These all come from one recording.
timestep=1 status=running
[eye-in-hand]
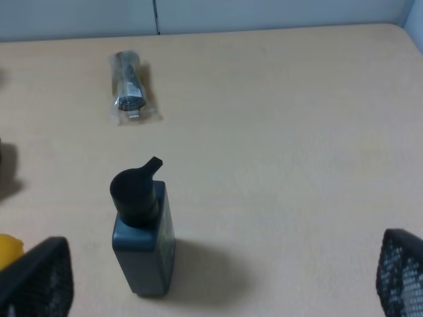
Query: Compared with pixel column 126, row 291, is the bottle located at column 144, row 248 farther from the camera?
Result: No
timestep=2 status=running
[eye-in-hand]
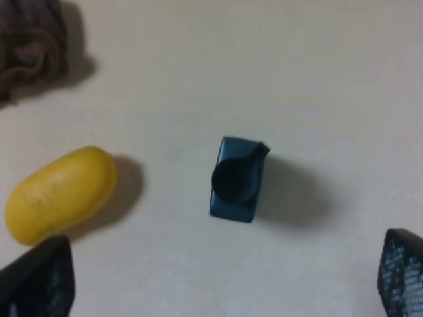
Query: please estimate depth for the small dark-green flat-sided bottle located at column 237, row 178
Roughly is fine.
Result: Roughly 27 centimetres
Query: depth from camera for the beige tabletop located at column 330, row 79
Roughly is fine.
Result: Roughly 40 centimetres
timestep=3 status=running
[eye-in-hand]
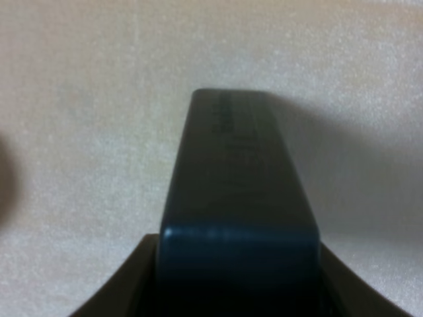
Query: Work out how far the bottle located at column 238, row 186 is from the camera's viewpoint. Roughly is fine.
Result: Roughly 10 centimetres
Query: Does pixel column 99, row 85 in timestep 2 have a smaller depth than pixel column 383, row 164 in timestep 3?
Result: No
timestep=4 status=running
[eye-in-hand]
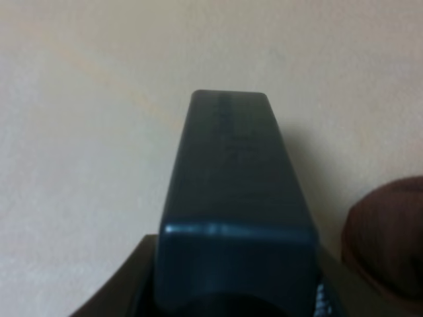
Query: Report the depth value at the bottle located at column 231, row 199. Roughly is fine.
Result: Roughly 9 centimetres
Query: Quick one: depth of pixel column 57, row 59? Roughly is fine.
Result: Roughly 24 centimetres
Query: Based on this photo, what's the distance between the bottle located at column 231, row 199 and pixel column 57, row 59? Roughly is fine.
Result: Roughly 19 centimetres
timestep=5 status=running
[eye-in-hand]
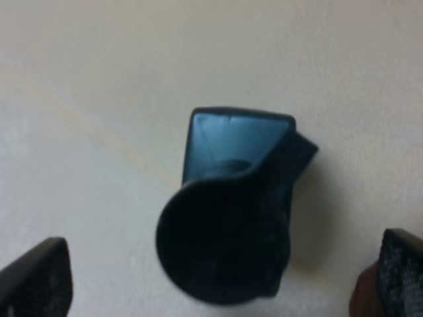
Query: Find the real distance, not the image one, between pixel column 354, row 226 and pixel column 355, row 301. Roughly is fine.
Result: Roughly 4 centimetres
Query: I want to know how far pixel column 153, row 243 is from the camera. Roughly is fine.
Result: Roughly 23 centimetres
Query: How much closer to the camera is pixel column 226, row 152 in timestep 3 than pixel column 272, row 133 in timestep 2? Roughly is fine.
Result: 29 centimetres
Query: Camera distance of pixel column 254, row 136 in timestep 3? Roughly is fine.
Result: Roughly 13 centimetres
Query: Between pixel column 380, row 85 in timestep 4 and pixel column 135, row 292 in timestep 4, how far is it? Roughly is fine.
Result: Roughly 19 centimetres
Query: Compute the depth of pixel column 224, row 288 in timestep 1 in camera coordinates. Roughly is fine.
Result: Roughly 39 centimetres
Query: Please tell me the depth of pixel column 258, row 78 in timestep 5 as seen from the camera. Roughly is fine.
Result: Roughly 21 centimetres
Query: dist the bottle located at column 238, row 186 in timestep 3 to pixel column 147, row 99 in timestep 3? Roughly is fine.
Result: Roughly 8 centimetres
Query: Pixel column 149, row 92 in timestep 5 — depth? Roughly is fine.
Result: Roughly 22 centimetres
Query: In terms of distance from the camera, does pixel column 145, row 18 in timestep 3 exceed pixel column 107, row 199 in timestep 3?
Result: No
